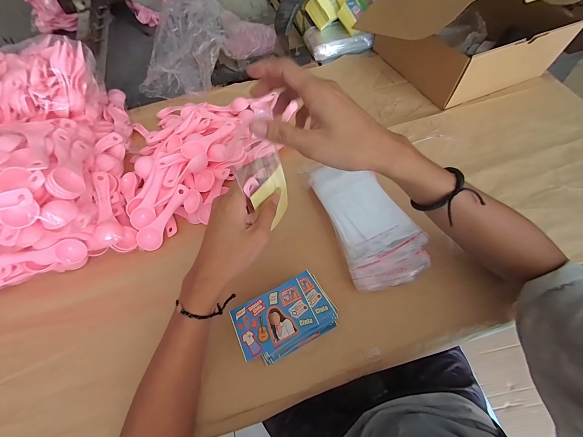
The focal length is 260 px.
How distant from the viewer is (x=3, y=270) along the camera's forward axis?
1.148 feet

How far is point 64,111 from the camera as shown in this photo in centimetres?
40.5

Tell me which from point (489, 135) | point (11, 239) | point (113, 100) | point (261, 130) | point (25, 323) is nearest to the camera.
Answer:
point (261, 130)

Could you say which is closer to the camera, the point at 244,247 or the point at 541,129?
the point at 244,247

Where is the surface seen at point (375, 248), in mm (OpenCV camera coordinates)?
(115, 41, 352)

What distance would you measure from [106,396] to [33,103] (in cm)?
43.2

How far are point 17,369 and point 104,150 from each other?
328 mm

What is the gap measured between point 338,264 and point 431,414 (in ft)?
1.345

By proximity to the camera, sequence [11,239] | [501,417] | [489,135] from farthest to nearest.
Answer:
[501,417]
[489,135]
[11,239]

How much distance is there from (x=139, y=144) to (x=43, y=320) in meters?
0.331

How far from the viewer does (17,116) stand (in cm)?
39.7

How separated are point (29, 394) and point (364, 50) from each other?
2.734 feet

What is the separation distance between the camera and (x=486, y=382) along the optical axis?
2.792ft

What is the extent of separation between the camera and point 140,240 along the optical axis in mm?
393

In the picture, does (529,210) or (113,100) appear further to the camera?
(113,100)

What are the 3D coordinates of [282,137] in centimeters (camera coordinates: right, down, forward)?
(-0.8, -7.1, 22.5)

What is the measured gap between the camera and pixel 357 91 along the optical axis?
1.758 feet

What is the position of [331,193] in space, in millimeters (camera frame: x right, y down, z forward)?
(61, -39, 393)

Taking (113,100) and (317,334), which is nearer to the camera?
(317,334)

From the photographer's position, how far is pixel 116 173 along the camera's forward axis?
0.418m

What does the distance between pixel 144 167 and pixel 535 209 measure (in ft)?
2.022

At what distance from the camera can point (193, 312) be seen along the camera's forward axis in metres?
0.260

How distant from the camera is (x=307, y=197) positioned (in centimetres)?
42.0
